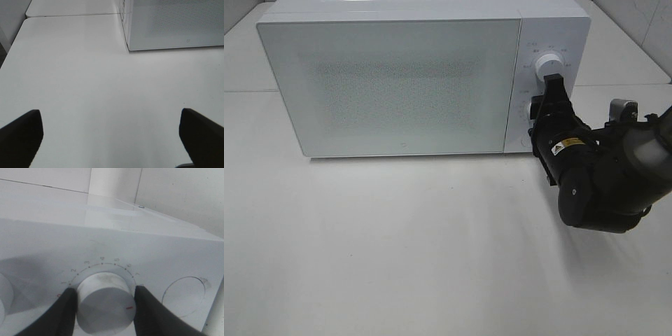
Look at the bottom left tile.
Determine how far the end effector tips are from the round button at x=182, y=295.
The fingertips are 0.058m from the round button at x=182, y=295.
